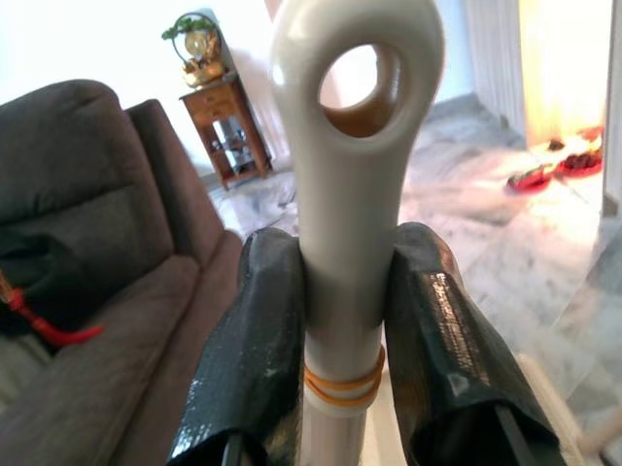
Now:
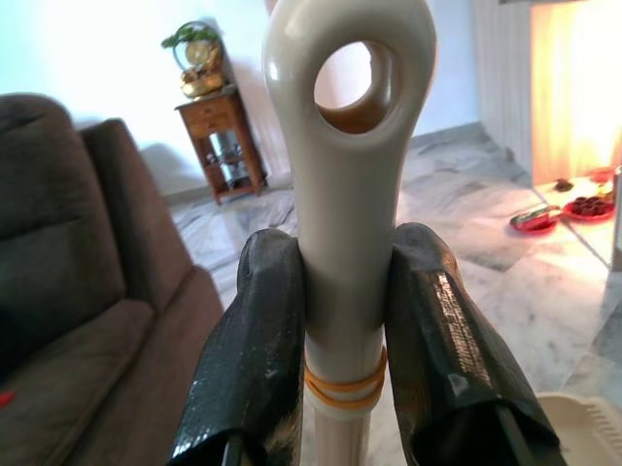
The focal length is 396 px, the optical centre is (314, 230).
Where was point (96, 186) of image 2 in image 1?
[146, 156]
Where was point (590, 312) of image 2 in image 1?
[583, 252]
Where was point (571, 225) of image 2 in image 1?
[564, 180]
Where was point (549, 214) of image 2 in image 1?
[543, 171]
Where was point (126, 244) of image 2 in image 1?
[174, 206]
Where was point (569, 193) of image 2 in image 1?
[561, 152]
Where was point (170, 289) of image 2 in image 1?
[213, 246]
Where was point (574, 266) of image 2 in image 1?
[568, 215]
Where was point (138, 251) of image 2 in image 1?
[184, 212]
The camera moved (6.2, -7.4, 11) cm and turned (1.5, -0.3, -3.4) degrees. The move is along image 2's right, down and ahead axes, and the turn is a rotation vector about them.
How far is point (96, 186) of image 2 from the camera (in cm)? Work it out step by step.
Match in image 1: (146, 156)
Lens distortion: small
With the camera's turn undone = (146, 156) rotated by (-1.5, 0.3, 3.4) degrees = (154, 157)
Shift in x = 154 − 96 = 58 px
Pixels from centre = 154 − 314 = -160 px
Depth = (focal length × move right − pixels from centre × move ahead) / shift = (396 × 6.2 − (-160) × 11) / 58 = (2455.2 − (-1760)) / 58 = 4215.2 / 58 = 72.7 cm
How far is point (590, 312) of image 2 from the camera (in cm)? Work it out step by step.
Match in image 1: (583, 252)
Lens distortion: small
With the camera's turn undone = (583, 252) rotated by (-1.5, 0.3, 3.4) degrees = (585, 279)
Shift in y = 279 − 312 = -33 px
Pixels from centre = 279 − 230 = 49 px
Depth = (focal length × move down − pixels from centre × move ahead) / shift = (396 × (-7.4) − 49 × 11) / (-33) = (-2930.4 − 539) / (-33) = -3469.4 / (-33) = 105.1 cm
